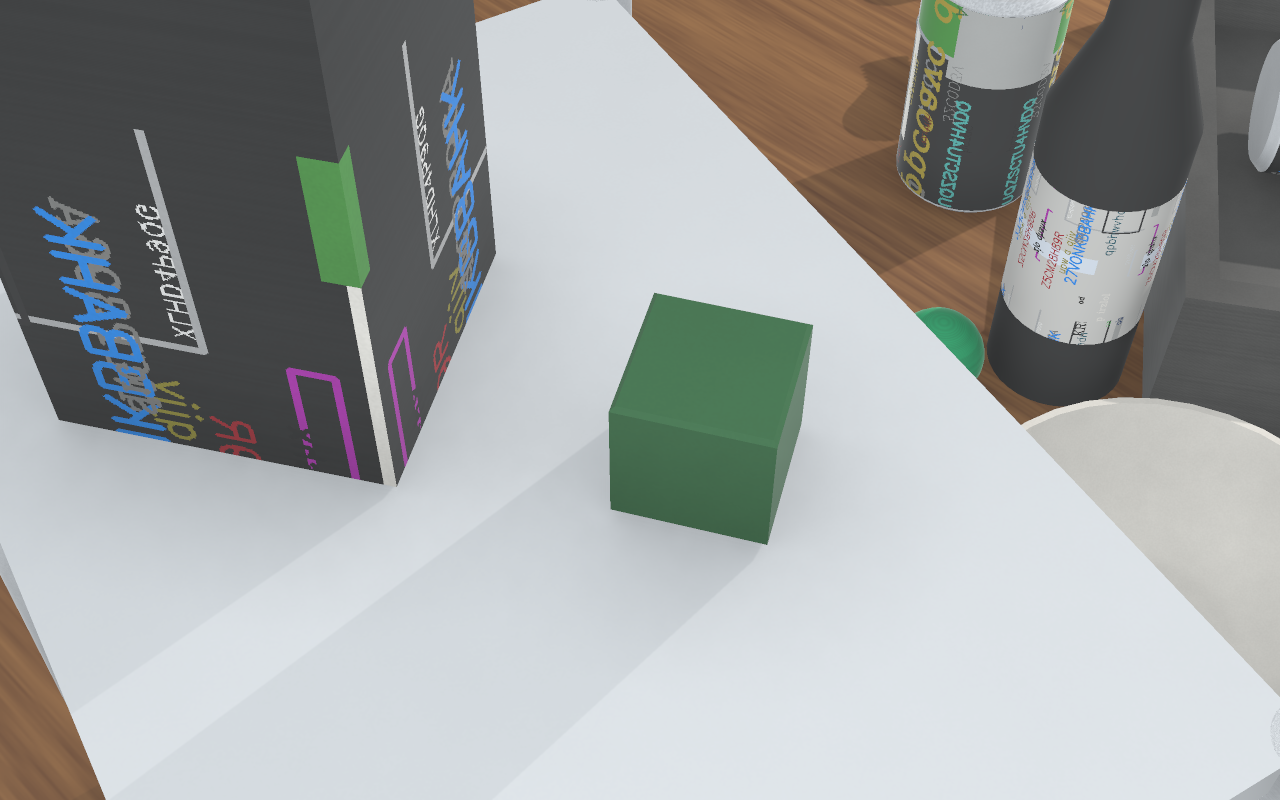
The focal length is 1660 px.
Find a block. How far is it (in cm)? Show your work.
Pixel: (708, 417)
Edge pixels: (681, 525), (729, 308)
Span in pixels = sqrt((729 - 681)**2 + (525 - 308)**2) = 222 px
True span ~ 4.4 cm
Depth = focal length * true span / span in pixels = 1660 * 4.4 / 222 = 32.9 cm
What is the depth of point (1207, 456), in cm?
66.2
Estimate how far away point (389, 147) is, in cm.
29.8
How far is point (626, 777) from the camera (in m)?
0.300
